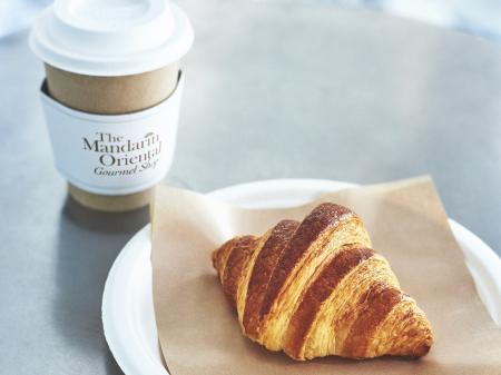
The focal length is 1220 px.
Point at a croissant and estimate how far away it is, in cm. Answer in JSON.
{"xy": [320, 289], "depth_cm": 76.4}
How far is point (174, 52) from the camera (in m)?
0.84
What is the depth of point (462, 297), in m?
0.83
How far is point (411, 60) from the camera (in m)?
1.13
